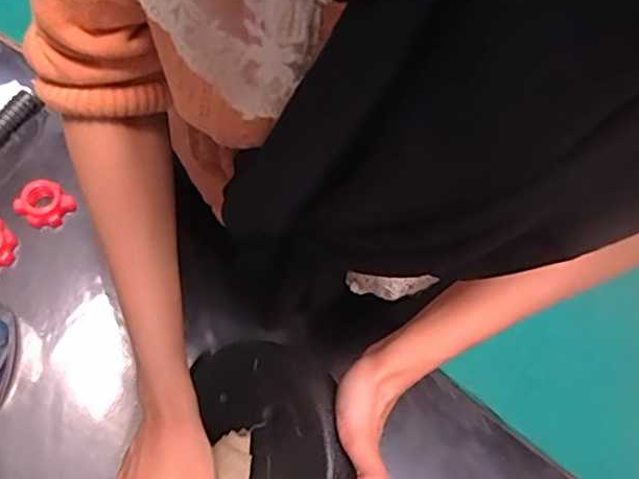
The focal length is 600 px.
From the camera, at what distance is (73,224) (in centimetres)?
51.0

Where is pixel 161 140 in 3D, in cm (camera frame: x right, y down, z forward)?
(-9.6, -5.9, 35.4)

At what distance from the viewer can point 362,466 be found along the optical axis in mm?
338

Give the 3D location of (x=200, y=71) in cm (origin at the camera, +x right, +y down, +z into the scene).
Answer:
(-4.0, -5.4, 19.7)

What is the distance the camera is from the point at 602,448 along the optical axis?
124.6cm

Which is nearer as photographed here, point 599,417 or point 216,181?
point 216,181

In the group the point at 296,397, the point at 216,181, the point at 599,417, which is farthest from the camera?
the point at 599,417

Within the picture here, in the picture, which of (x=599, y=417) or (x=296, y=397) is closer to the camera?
(x=296, y=397)

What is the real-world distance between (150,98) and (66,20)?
63mm

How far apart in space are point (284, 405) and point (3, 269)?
0.281 metres

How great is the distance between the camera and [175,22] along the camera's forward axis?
0.624ft

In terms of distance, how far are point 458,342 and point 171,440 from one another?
0.621 feet

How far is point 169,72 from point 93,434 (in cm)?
33.3

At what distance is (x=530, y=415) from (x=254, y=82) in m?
1.193

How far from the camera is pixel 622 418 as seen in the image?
50.87 inches

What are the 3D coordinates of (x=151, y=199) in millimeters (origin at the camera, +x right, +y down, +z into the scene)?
(-101, -24, 348)

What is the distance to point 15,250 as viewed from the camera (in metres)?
0.489

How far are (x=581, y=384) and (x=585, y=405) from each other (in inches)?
1.65

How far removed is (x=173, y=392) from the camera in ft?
1.205

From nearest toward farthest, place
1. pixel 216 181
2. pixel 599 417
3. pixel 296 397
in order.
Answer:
pixel 296 397
pixel 216 181
pixel 599 417

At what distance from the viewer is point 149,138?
34.6 cm

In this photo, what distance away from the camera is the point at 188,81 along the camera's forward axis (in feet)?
0.801
